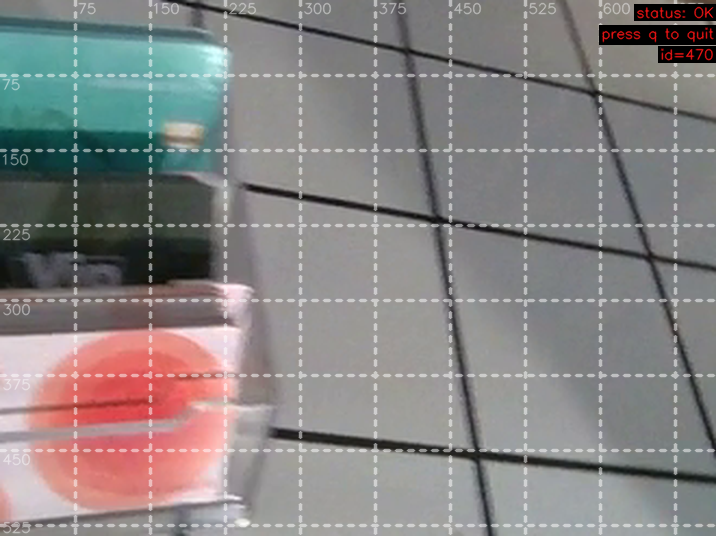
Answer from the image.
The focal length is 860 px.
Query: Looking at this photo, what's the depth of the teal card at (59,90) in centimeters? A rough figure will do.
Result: 23 cm
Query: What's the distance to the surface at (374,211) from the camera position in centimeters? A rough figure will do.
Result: 34 cm
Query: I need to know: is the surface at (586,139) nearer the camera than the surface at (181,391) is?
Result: No
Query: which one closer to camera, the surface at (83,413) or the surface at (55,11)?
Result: The surface at (83,413)
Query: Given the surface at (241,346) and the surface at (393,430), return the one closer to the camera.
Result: The surface at (241,346)
